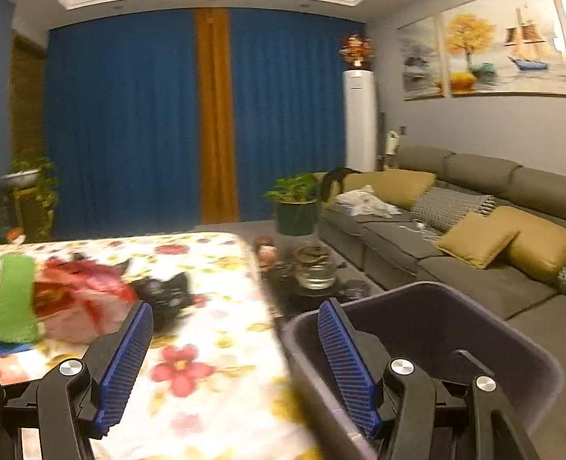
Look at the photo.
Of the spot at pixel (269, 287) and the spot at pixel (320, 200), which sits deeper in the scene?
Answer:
The spot at pixel (320, 200).
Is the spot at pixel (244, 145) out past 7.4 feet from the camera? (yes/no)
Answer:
Yes.
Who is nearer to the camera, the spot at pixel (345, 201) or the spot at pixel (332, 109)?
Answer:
The spot at pixel (345, 201).
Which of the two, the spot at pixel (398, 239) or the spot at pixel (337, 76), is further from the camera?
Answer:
The spot at pixel (337, 76).
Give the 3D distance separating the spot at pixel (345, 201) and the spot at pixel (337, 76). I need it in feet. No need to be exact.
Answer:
~5 feet.
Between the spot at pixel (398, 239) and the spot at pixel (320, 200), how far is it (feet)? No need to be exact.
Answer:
~4 feet.
